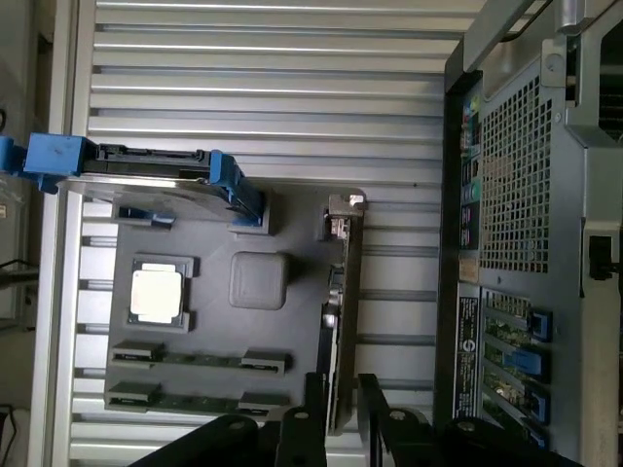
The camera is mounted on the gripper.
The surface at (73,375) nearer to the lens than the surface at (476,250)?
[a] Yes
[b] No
b
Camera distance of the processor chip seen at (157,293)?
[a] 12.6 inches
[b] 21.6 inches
a
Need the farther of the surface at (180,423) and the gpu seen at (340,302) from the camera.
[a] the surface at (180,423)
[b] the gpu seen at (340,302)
a
